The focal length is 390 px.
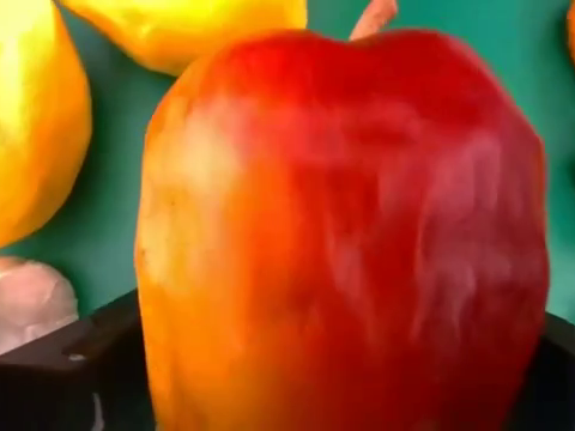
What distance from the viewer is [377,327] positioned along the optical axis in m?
0.054

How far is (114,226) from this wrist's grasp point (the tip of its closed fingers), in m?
0.061

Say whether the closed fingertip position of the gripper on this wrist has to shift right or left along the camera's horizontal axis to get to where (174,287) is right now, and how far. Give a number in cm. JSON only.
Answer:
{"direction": "left", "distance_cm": 2.3}

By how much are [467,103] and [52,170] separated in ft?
0.293

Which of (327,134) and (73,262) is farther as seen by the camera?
(73,262)

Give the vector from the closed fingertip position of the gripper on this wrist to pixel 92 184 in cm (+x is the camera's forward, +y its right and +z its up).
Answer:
(0.7, -6.5, 2.9)

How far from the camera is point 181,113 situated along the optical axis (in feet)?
0.197

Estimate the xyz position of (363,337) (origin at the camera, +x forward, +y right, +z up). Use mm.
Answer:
(54, 10, -17)

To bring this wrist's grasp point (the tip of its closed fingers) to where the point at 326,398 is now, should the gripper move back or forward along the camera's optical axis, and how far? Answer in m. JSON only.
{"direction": "back", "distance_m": 0.055}

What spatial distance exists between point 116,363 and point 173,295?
0.022 m

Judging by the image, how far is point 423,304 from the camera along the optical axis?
55mm

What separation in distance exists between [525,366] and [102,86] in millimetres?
132

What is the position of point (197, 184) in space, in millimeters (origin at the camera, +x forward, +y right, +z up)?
(57, -13, 5)

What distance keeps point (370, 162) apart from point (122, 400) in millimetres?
63

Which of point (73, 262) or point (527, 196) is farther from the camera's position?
point (73, 262)

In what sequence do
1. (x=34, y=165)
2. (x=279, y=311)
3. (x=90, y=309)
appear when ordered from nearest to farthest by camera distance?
(x=279, y=311), (x=34, y=165), (x=90, y=309)

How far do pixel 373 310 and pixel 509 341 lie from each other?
2.4 cm

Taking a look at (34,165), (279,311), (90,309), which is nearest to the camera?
(279,311)

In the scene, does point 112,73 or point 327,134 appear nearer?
point 327,134

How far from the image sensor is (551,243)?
132 millimetres

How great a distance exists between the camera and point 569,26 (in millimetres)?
132

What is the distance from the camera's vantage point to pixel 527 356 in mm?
65

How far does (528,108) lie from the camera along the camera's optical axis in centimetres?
13.9

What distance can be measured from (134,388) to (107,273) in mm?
48

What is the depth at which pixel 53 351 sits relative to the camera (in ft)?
0.193

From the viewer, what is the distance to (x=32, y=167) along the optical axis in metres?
0.084

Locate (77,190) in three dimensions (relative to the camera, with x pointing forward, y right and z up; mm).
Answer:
(116, -65, 8)
